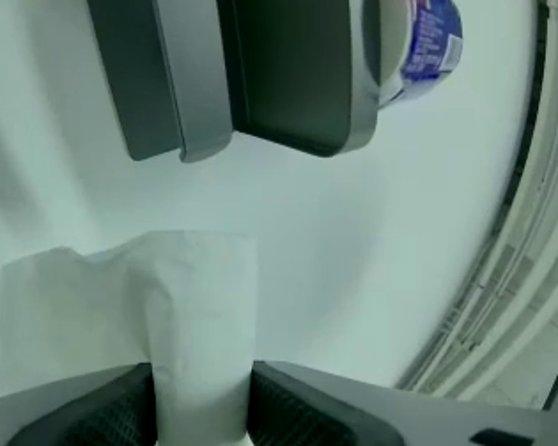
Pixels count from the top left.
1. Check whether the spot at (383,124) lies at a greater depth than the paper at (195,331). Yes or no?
Yes
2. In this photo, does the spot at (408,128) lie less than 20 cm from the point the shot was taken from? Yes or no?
No
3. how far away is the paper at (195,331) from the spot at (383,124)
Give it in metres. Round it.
roughly 0.29 m
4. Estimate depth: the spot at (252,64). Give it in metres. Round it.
Estimated at 0.15 m.
